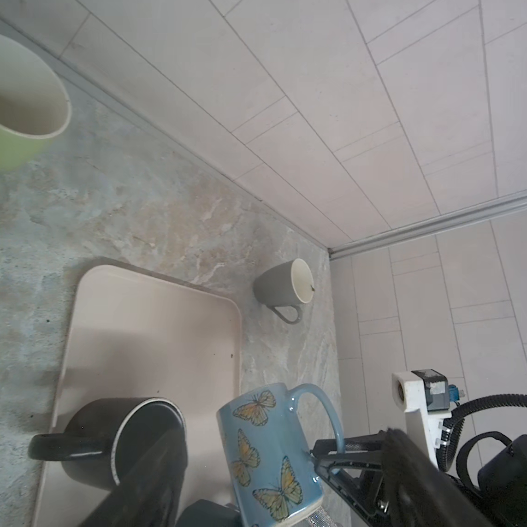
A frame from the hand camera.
**Question:** If the blue mug at pixel (276,482) is dragged toward the light green mug at pixel (0,99), which side of the blue mug at pixel (276,482) leads, right or left?
a. right
b. left
**Answer:** b

**Question:** Suppose the robot is aiming for the light green mug at pixel (0,99) but is positioned above the blue mug at pixel (276,482) by mistake. To fix this, should it move left or right?
a. right
b. left
**Answer:** b

